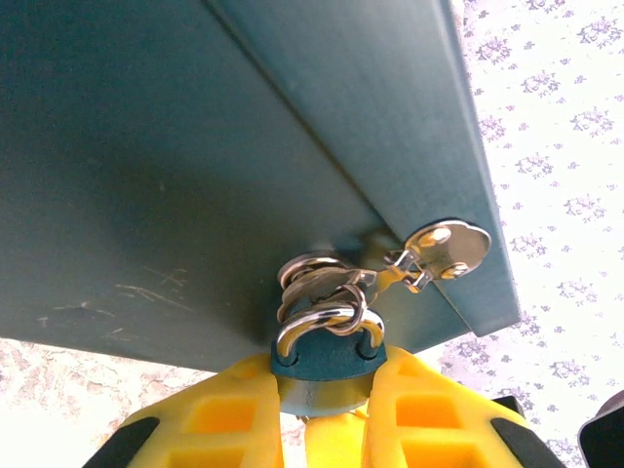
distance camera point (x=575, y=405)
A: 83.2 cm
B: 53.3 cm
B
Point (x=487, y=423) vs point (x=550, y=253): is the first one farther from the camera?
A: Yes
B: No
B
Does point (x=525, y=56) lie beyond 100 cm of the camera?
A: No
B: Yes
A
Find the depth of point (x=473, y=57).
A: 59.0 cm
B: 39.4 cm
A
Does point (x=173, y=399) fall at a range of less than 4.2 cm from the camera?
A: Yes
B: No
B
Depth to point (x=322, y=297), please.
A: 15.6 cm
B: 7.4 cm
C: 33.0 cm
B
